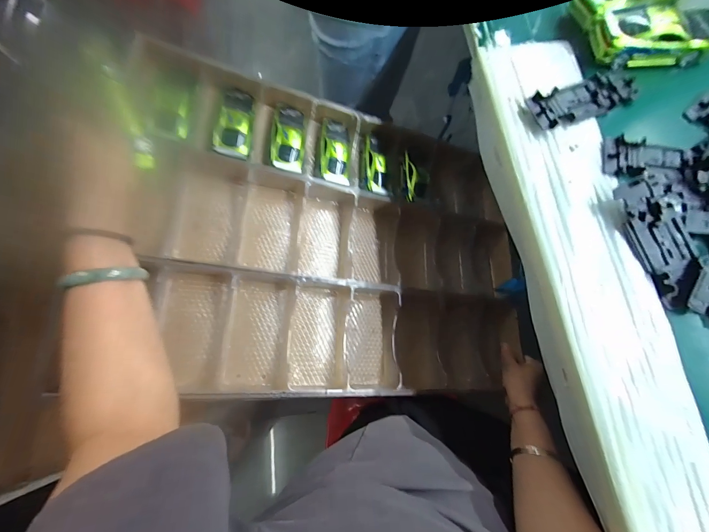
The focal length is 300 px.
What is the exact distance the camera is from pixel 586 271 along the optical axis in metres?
0.29

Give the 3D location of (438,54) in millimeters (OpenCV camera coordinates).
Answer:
(283, -710, 1006)

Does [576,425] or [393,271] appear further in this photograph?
[393,271]

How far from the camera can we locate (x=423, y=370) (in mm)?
490

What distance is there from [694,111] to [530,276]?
268 mm

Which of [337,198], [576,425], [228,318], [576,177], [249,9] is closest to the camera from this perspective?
[576,425]

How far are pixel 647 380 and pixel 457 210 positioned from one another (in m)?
0.40

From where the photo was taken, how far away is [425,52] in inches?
40.52

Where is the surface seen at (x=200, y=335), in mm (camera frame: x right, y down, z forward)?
(-198, 90, 387)

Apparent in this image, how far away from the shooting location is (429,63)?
3.423ft

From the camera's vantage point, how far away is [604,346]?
0.27 meters

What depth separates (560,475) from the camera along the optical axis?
0.34m

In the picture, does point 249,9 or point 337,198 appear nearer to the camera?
point 337,198

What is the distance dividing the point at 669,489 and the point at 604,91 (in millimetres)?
397

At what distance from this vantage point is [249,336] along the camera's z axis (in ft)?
1.35

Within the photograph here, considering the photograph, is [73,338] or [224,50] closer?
[73,338]

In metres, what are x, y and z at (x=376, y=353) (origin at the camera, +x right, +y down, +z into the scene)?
(0.035, 0.139, 0.475)

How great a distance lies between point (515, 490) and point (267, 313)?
0.38 metres

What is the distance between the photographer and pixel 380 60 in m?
0.53

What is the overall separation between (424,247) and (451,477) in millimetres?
348

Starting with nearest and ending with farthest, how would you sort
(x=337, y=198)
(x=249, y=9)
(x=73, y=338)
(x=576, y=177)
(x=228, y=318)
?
(x=73, y=338), (x=576, y=177), (x=228, y=318), (x=337, y=198), (x=249, y=9)

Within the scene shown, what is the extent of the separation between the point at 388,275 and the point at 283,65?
137.0 cm

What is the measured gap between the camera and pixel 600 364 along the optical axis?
271mm
